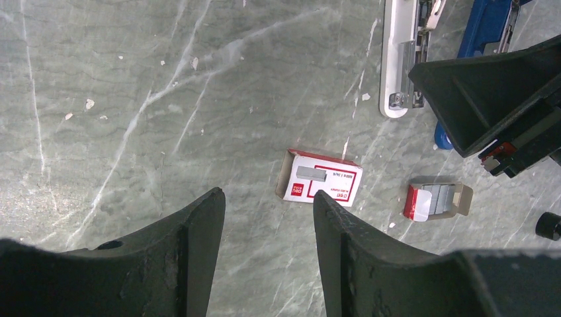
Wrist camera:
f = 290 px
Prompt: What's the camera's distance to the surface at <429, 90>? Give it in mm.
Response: 201

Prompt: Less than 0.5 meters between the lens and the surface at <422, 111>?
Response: yes

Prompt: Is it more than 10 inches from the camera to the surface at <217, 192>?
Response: no

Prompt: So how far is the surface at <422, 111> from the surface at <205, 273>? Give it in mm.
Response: 259

